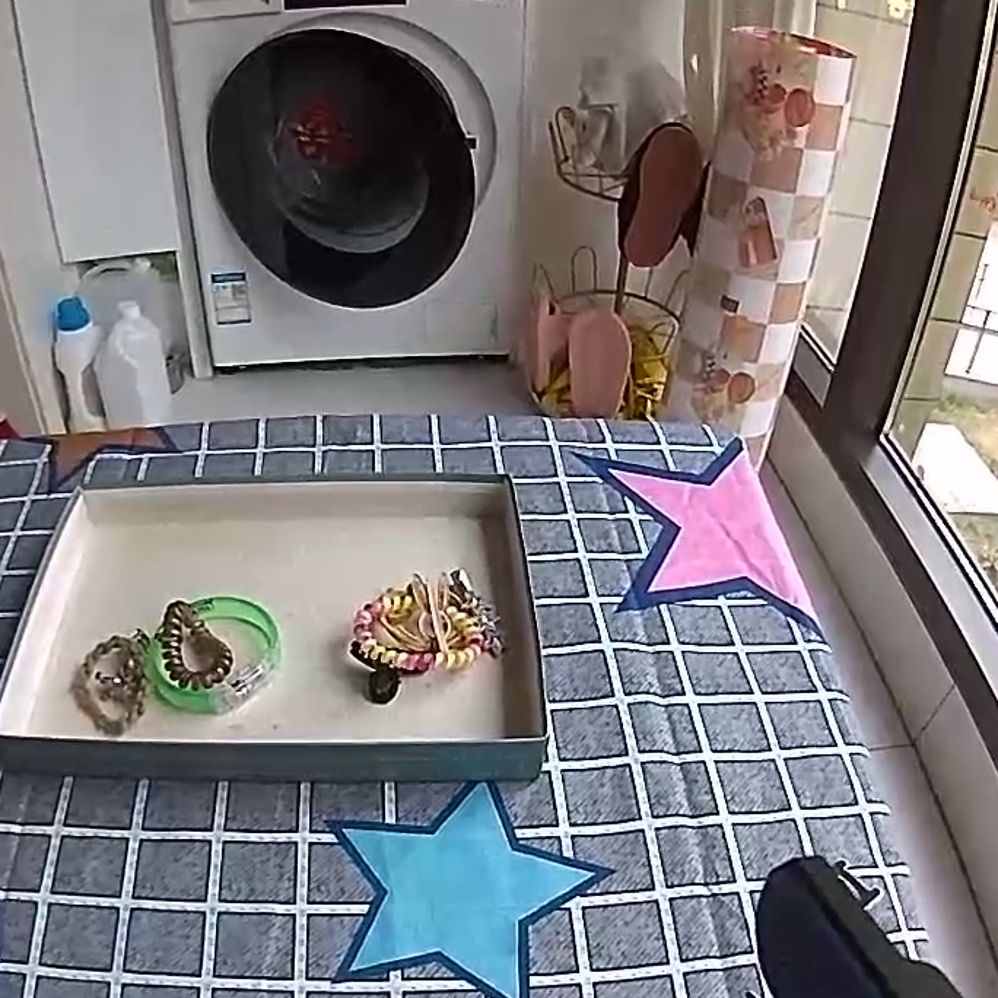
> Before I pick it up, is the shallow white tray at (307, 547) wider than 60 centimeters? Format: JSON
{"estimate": false}
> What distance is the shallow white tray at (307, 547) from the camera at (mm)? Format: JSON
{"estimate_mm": 572}
